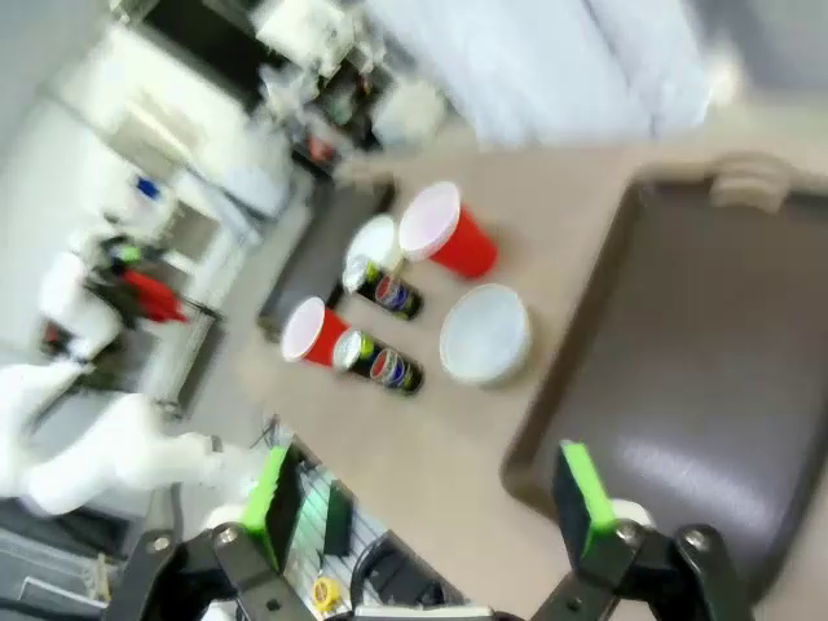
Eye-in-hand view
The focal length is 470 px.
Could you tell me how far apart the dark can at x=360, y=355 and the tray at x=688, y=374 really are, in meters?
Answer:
It comes to 0.356 m.
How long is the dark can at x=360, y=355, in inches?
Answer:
Somewhere around 4.7 in.
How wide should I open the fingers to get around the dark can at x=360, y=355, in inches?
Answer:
Somewhere near 1.7 in.
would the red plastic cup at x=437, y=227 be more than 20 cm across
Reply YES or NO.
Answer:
NO
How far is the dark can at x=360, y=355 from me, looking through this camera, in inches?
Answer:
Depth: 21.5 in.
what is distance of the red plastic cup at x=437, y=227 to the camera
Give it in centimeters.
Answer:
About 55.7 cm from the camera.
